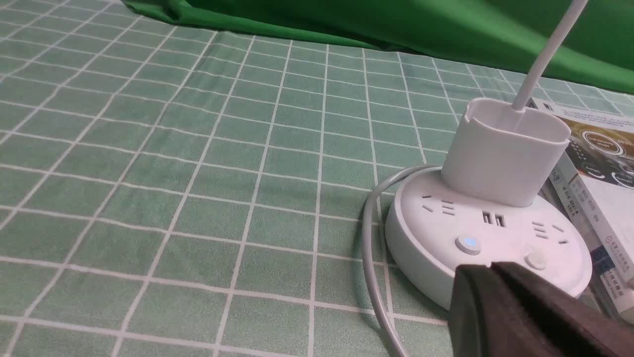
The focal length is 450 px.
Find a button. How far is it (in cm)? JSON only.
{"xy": [467, 243], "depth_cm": 28.4}
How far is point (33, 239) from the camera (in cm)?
28.5
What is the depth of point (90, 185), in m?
0.330
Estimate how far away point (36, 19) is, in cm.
54.3
